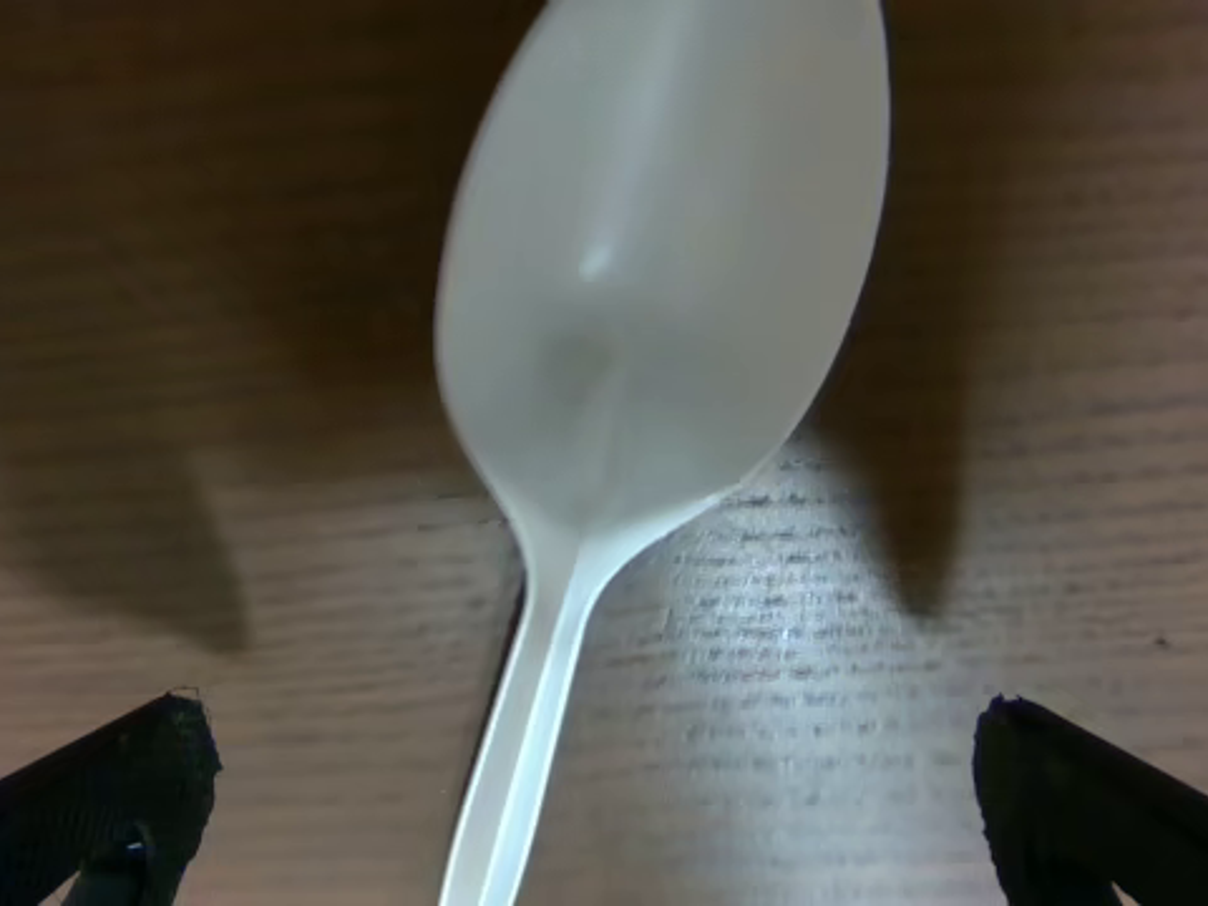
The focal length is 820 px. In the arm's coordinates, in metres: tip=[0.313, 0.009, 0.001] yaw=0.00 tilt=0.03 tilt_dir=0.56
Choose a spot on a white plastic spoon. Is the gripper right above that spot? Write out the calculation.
White plastic spoon: pixel (660, 242)
Going straight down, the gripper lands at: (577, 666)
Gap right in the image ≈ 0.007 m
Gap up in the image ≈ 0.057 m
Image right, in the arm's axes = (cos(yaw), sin(yaw)) = (cos(0.00), sin(0.00)) = (1.000, 0.000)
Image up, in the arm's axes = (-sin(yaw), cos(yaw)) = (0.000, 1.000)
Move = gap right × image right + gap up × image up = 0.007 × (1.000, 0.000) + 0.057 × (0.000, 1.000) = (0.007, 0.057) m
Target = tip + move = (0.313, 0.009) + (0.007, 0.057) = (0.320, 0.066) m
Distance to move = √(0.007² + 0.057²) = 0.057 m
Lined up (within 0.02 m)? 0.057 ≥ 0.02, so no
